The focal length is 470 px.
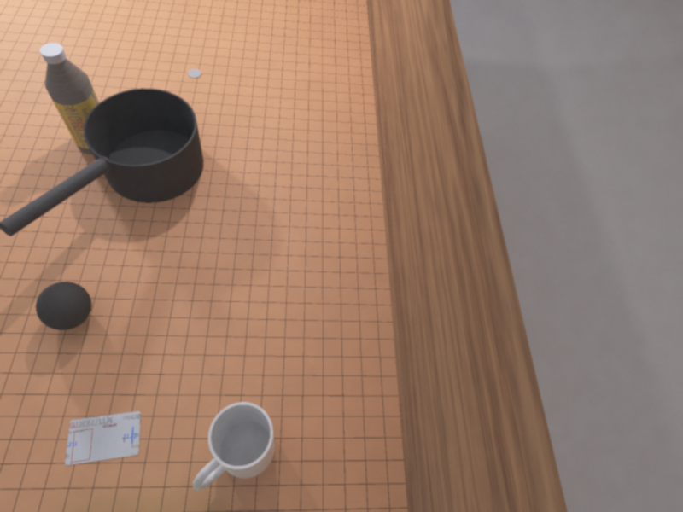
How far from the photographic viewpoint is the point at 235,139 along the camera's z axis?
2.879 feet

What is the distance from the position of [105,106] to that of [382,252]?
1.684ft

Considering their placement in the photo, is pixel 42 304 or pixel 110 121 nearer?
pixel 42 304

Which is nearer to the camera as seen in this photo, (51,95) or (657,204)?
(51,95)

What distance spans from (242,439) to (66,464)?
8.39 inches

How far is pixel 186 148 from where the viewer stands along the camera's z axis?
737 millimetres

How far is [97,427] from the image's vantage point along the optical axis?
607mm

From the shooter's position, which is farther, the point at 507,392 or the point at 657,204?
the point at 657,204

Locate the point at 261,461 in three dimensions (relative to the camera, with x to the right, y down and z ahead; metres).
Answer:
(-0.089, 0.230, 0.529)

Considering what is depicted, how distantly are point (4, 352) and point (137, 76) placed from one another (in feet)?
1.868

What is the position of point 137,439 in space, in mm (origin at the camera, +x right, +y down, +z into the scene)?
(-262, 234, 605)

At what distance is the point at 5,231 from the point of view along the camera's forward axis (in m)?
0.612

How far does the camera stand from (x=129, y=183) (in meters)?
0.744

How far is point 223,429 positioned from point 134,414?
0.128m

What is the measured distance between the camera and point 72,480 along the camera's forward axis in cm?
57.5

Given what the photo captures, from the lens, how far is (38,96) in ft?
2.893

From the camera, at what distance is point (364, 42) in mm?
1062

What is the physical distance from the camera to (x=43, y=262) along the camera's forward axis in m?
0.715

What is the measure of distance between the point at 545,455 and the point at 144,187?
2.207 ft

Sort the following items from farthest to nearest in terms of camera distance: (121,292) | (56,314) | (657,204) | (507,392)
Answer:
(657,204) → (121,292) → (56,314) → (507,392)

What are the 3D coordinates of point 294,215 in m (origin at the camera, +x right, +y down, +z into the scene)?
(-0.079, -0.069, 0.805)

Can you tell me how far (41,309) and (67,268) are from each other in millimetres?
110

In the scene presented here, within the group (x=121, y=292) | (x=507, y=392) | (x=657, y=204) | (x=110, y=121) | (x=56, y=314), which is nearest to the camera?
(x=507, y=392)
